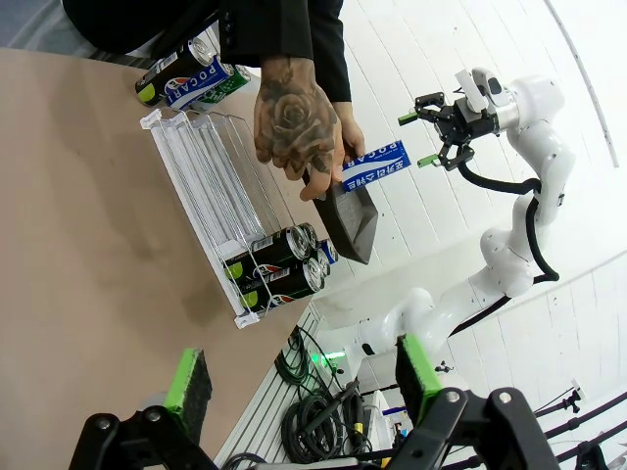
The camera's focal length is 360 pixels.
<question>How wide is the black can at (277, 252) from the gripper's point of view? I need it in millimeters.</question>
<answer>around 54 millimeters</answer>
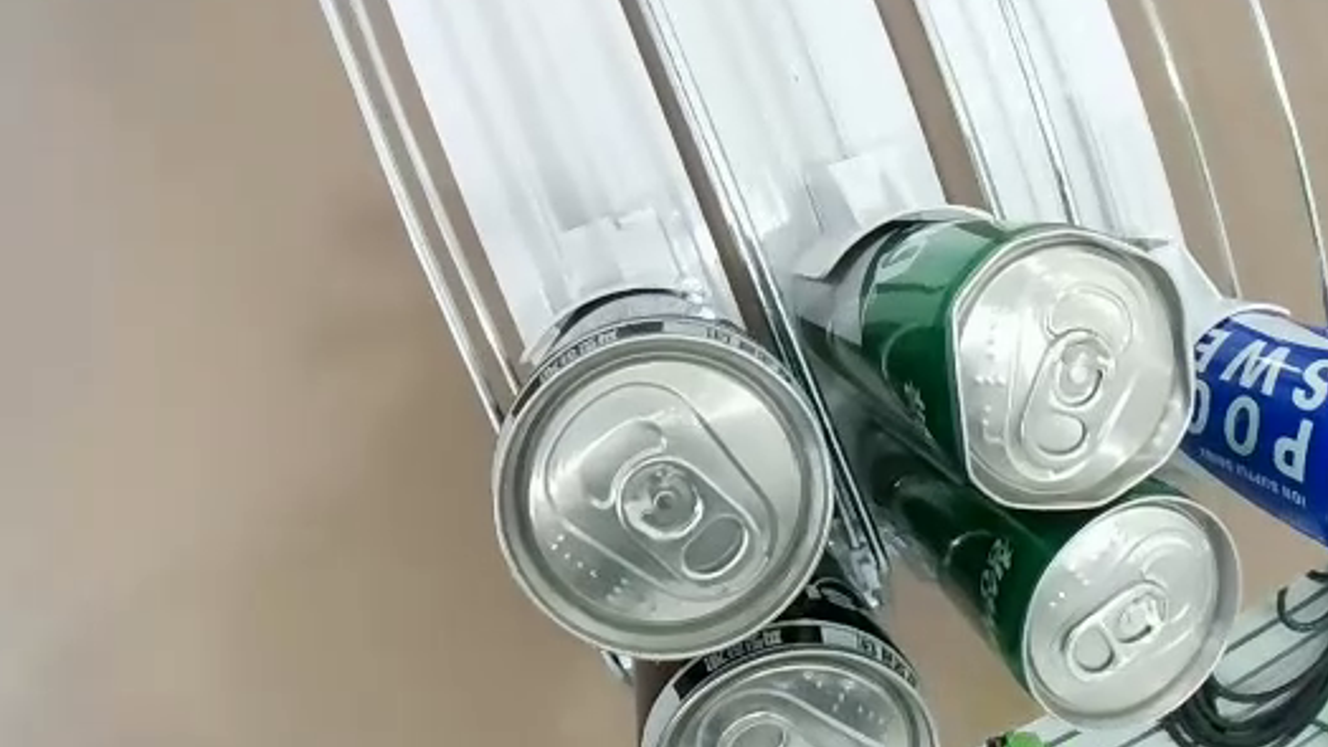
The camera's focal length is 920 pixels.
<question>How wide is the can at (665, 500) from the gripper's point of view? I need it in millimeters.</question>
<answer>around 55 millimeters</answer>
